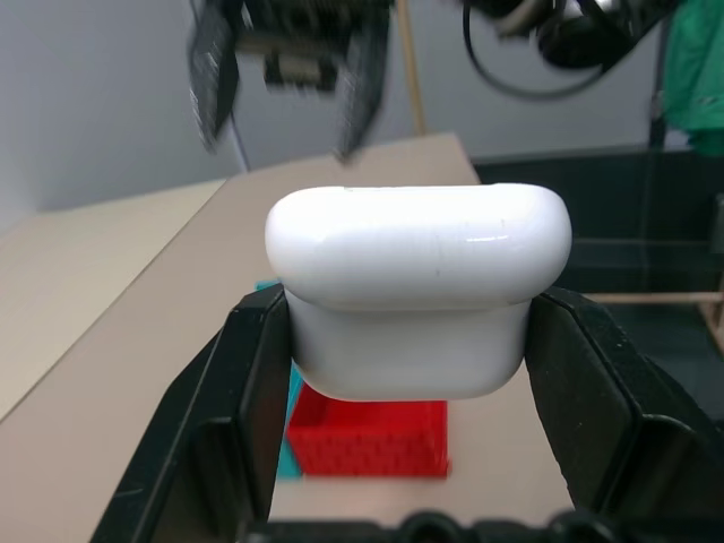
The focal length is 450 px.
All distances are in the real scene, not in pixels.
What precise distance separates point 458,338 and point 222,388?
45 millimetres

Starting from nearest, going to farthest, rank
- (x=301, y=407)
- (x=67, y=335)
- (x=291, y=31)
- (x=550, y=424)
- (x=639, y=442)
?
(x=639, y=442) → (x=550, y=424) → (x=291, y=31) → (x=301, y=407) → (x=67, y=335)

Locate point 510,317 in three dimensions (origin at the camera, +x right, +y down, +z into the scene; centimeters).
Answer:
(2.9, 0.8, 8.5)

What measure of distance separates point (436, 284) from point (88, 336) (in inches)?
15.74

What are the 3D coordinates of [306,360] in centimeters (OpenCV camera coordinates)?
(-1.1, 1.8, 9.3)

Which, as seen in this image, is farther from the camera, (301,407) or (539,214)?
(301,407)

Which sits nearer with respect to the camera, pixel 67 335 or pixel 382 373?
pixel 382 373

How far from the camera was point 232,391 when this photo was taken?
0.066m

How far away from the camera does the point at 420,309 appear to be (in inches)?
3.08

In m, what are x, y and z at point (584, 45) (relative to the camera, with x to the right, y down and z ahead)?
(0.133, -0.136, 0.261)

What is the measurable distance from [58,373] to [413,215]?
37.3cm

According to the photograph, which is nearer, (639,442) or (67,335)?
(639,442)

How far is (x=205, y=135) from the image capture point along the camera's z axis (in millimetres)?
133

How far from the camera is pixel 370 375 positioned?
3.59 inches

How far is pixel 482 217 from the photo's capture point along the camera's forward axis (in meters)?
0.072

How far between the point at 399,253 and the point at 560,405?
3.9cm

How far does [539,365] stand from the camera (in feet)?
0.287

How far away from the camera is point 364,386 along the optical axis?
93 millimetres

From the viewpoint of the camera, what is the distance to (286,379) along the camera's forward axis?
9.1 centimetres

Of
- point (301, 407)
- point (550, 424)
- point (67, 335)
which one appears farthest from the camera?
point (67, 335)

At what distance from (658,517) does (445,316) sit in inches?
1.69

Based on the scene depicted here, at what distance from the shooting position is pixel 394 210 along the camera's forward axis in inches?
2.85
